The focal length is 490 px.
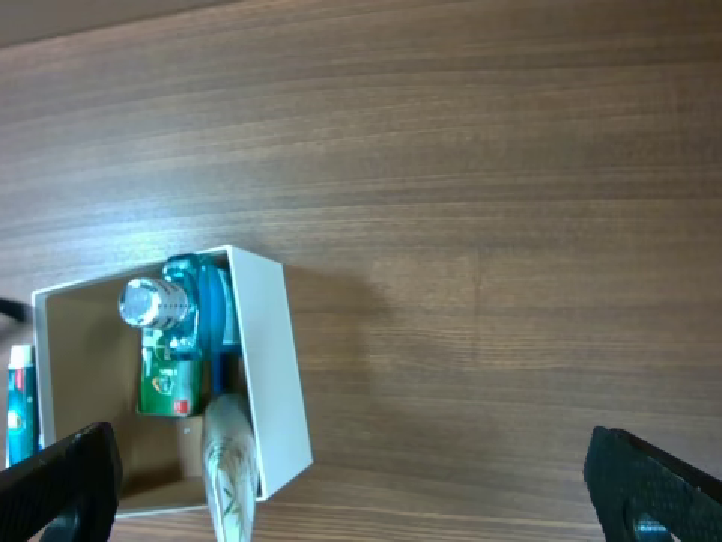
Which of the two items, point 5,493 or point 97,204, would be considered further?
point 97,204

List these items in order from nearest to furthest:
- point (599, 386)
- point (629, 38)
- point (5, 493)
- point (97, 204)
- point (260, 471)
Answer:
point (5, 493), point (260, 471), point (599, 386), point (629, 38), point (97, 204)

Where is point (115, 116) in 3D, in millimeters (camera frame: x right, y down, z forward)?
(-272, -170, 537)

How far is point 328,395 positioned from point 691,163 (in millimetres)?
366

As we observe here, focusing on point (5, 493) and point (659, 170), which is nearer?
point (5, 493)

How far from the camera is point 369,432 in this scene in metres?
0.429

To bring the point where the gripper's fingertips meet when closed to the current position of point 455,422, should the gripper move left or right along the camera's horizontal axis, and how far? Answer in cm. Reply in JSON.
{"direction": "right", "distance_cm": 7.9}

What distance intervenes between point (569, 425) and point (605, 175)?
21.1 centimetres

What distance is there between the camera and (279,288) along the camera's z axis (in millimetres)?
445

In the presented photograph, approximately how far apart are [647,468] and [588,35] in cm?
45.7

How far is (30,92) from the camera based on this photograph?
57.0cm

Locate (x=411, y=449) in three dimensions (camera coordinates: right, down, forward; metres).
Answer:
(0.043, 0.153, 0.419)

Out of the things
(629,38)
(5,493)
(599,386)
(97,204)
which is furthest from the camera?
(97,204)

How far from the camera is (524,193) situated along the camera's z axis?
0.425 meters

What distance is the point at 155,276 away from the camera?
402mm

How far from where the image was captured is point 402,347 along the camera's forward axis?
0.432 m

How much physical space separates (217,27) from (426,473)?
19.40 inches

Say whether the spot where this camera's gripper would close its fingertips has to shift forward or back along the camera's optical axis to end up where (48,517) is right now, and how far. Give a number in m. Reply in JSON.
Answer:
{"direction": "back", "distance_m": 0.022}

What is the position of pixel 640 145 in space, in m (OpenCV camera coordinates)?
(0.237, -0.106, 0.408)

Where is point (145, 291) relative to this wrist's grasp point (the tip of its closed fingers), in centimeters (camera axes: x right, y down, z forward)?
(-13.1, -2.2, 20.1)

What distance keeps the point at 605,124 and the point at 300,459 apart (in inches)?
15.25

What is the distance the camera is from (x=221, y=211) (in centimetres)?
49.1

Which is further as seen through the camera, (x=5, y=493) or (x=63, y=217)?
(x=63, y=217)

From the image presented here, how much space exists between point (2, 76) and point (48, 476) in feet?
2.272

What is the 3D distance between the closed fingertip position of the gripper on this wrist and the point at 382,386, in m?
0.344

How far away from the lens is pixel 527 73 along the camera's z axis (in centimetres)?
43.9

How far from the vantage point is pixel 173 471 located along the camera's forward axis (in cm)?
46.5
